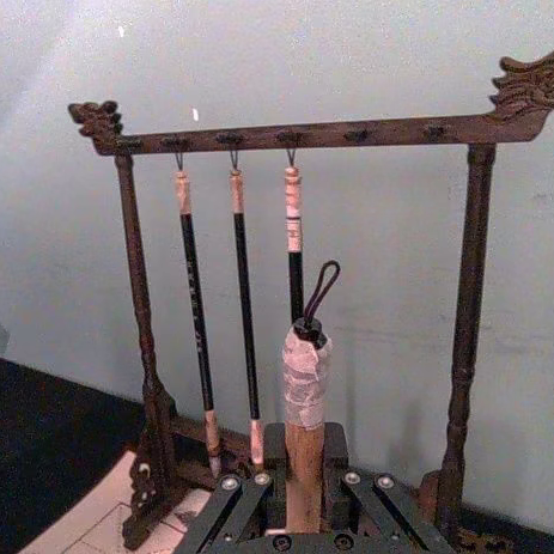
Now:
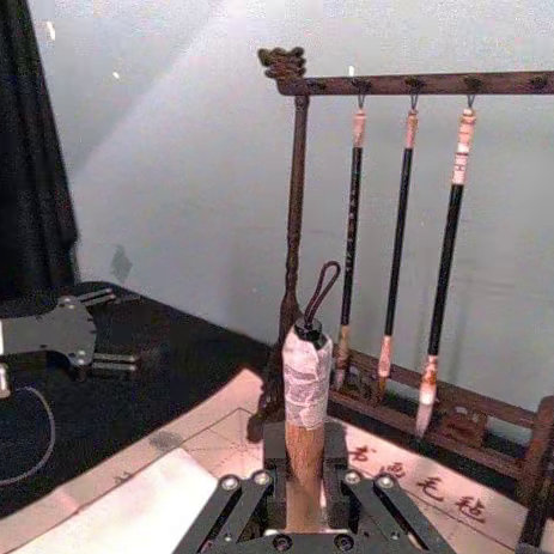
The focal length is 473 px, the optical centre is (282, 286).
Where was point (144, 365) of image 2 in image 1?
out of view
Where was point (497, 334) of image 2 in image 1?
[386, 383]
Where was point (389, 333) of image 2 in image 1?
[256, 417]
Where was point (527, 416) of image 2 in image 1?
[411, 497]
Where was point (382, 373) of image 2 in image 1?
[256, 460]
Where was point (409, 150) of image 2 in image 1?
[239, 215]
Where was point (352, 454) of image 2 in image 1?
hidden
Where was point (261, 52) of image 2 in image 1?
[71, 107]
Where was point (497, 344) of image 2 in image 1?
[388, 393]
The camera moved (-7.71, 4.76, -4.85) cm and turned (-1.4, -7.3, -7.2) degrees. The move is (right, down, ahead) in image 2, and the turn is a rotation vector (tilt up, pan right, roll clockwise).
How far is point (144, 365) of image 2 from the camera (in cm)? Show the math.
In image 1: out of view, so can't triangulate
Estimated depth ≈ 42.4 cm
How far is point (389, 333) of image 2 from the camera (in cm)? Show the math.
In image 1: (256, 417)
Lens distortion: small
With the camera's turn undone = (256, 417) rotated by (1.4, 7.3, 7.2) degrees = (301, 404)
Disparity in x = 301 - 389 = -88 px
Pixels from centre = 301 - 282 = 19 px
Depth = (focal length * move right - pixels from centre * move ahead) / disparity = (473 * (-7.71) - 19 * (-4.85)) / (-88) = (-3646.83 - (-92.15)) / (-88) = -3554.68 / (-88) = 40.4 cm
